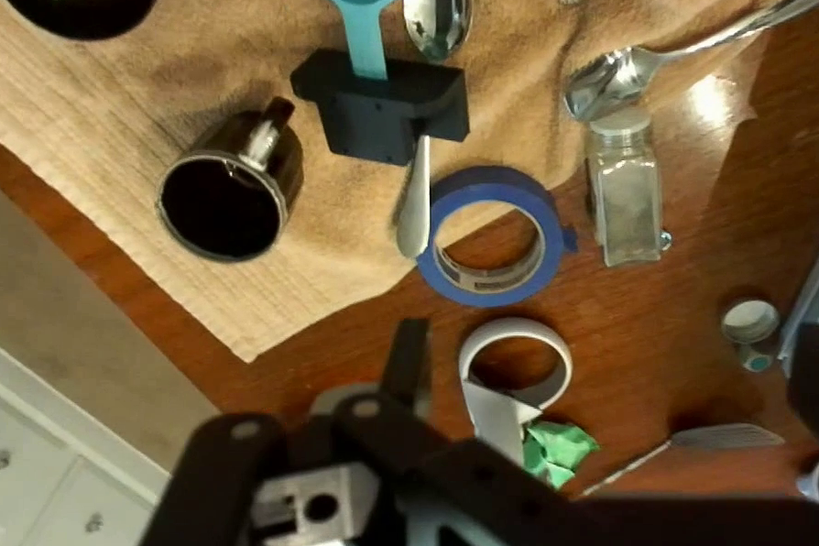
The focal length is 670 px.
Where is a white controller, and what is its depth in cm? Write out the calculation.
Position in the image: (514, 328)
Endpoints: (459, 353), (550, 405)
Apparent size = √((550 − 459)² + (405 − 353)²) = 105 px
True size ≈ 9.3 cm
Depth = focal length × true size ÷ apparent size = 670 × 9.3 ÷ 105 = 59.3 cm
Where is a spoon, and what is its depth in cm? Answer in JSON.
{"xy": [610, 84], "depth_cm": 41.7}
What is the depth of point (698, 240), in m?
0.510
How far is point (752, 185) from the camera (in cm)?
48.3
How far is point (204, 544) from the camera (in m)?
0.083
